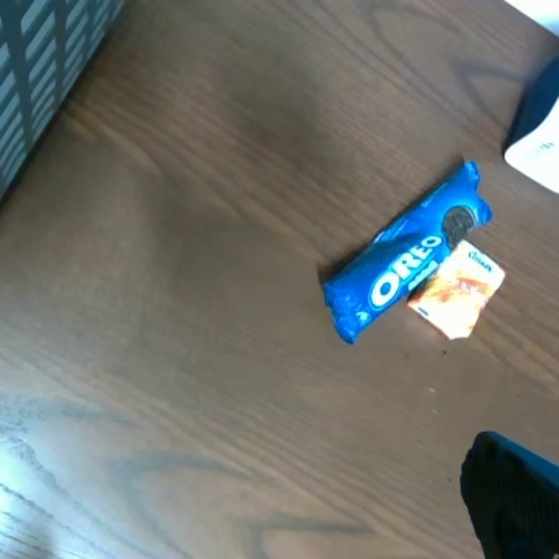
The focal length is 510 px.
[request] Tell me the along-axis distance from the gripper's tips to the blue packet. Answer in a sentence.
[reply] Along where the gripper points, the separation between its tips and the blue packet is 0.310 m.
